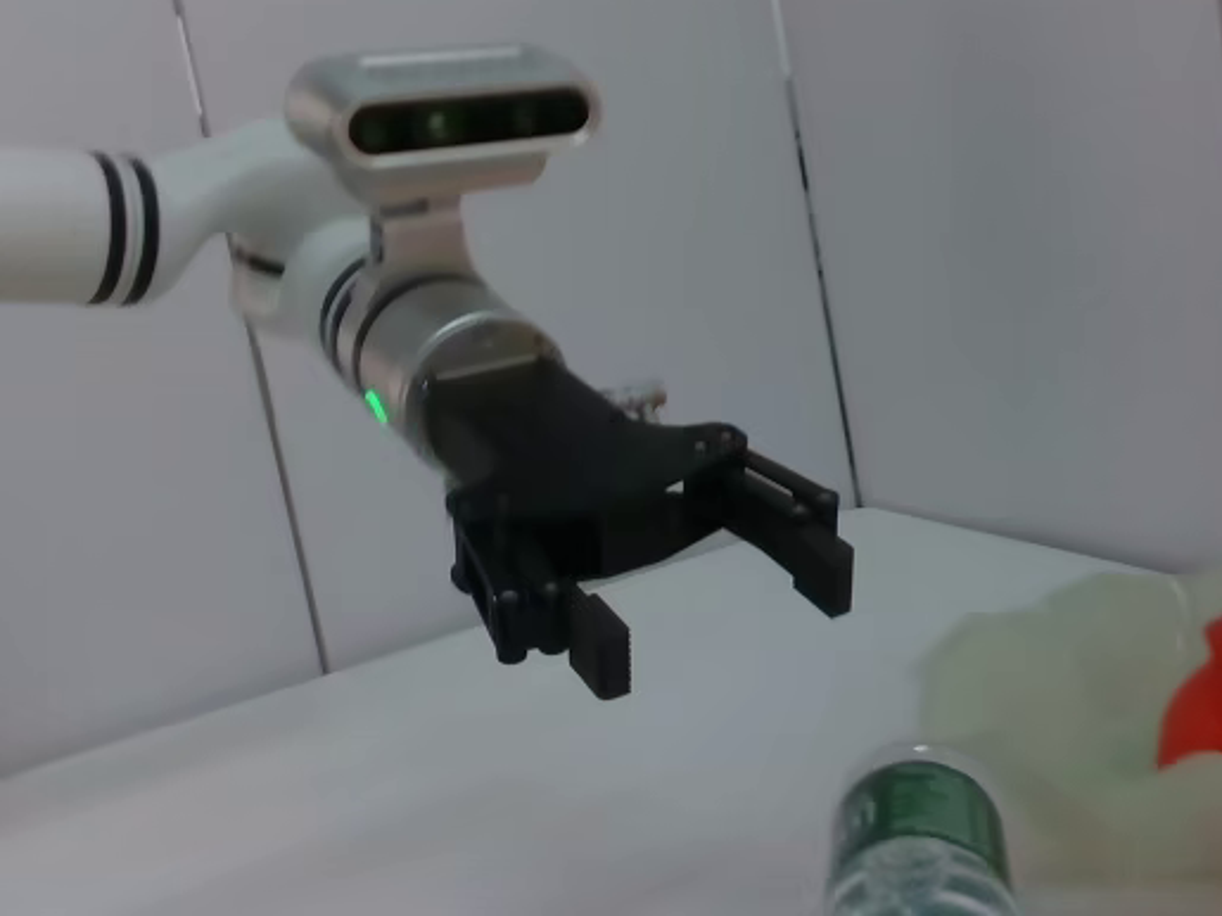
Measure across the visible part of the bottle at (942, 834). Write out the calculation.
True span ≈ 5.3 cm
Endpoints: (834, 834), (1002, 834)
Span in the image = 1002 − 834 = 168 px
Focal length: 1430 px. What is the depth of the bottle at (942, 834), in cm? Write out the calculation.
Depth = focal length × true span ÷ span in the image = 1430 × 5.3 ÷ 168 = 45.1 cm
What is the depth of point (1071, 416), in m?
0.883
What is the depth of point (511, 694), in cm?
82.0
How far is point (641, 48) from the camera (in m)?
1.002
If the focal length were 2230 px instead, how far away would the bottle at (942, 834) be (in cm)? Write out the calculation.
Depth = focal length × true span ÷ span in the image = 2230 × 5.3 ÷ 168 = 70.4 cm
